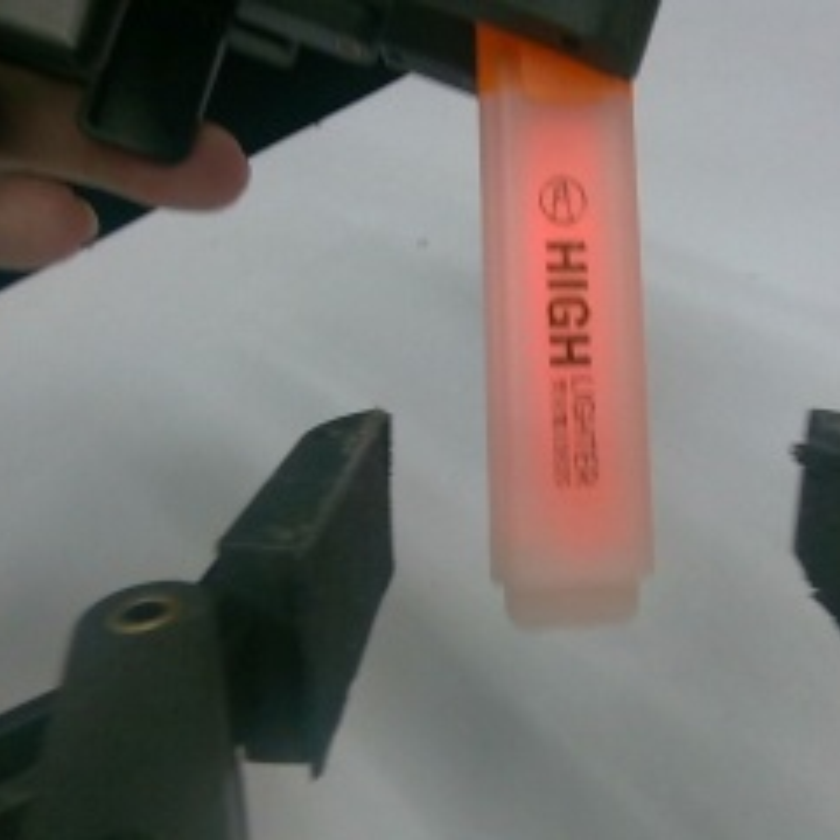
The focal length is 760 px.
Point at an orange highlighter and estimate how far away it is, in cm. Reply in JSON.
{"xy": [568, 358], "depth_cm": 10.5}
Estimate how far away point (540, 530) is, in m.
0.105
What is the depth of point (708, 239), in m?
0.271
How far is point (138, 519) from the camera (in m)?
0.223
